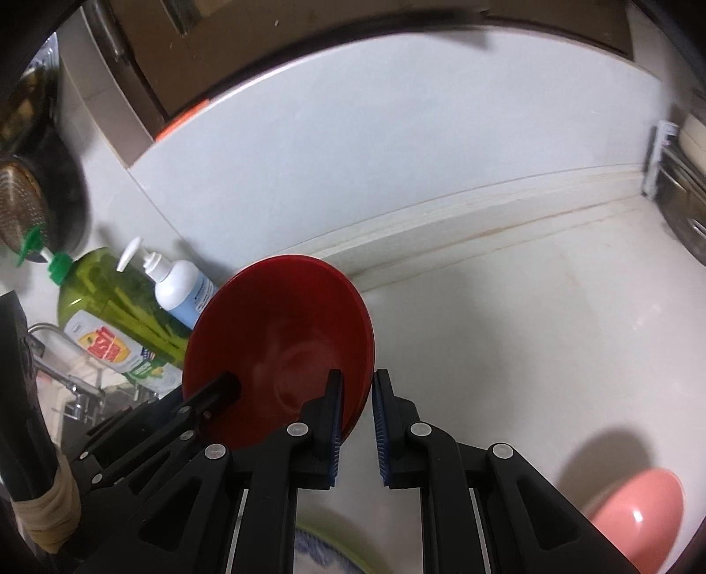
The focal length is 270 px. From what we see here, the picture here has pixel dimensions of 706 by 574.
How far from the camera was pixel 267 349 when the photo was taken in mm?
151

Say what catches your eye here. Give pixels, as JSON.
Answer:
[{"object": "smooth pink bowl", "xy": [640, 512]}]

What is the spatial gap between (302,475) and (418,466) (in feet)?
0.10

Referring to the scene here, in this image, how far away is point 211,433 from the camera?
113mm

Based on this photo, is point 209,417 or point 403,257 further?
point 403,257

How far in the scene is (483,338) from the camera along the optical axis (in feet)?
0.74

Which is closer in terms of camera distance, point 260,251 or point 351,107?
point 351,107

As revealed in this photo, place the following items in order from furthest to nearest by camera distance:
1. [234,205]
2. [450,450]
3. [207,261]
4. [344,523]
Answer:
[207,261] → [234,205] → [344,523] → [450,450]

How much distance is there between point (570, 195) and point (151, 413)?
44.8cm

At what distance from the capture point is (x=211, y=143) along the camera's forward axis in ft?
0.58

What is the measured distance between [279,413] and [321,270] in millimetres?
85

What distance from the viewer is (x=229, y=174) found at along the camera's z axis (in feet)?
0.67

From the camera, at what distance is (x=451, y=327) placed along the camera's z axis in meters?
0.24

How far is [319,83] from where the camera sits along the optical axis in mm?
157

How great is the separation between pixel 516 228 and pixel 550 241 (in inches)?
1.80

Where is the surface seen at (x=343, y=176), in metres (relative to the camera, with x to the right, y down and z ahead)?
(-0.012, -0.117, 0.229)

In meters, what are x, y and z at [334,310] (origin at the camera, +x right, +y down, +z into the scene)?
(-0.011, 0.003, 0.136)

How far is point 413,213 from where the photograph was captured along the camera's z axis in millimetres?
269
